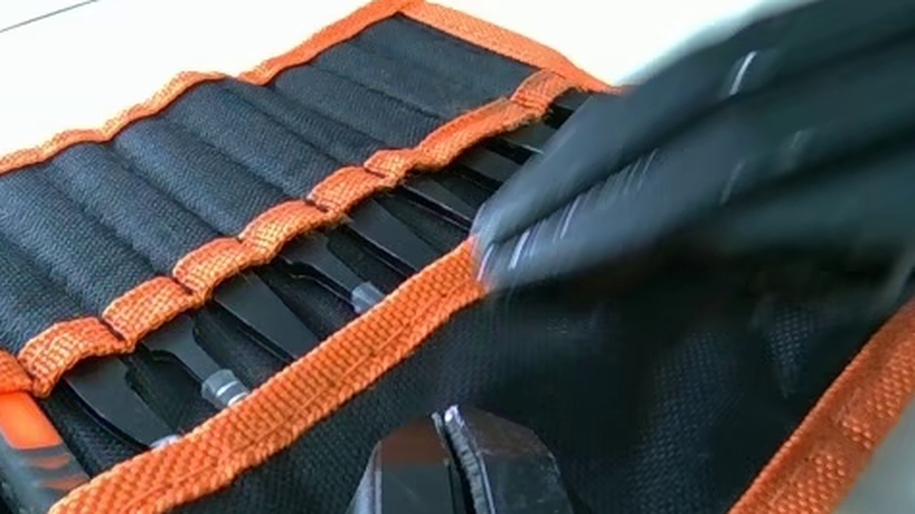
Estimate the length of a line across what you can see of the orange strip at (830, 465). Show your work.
Real size ≈ 1.1 cm
Edge pixels: (792, 435), (853, 483)
Size in the image = √((853 − 792)² + (483 − 435)²) = 78 px
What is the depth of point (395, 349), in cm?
11.4
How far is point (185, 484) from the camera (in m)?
0.093
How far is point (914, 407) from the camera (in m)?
0.120
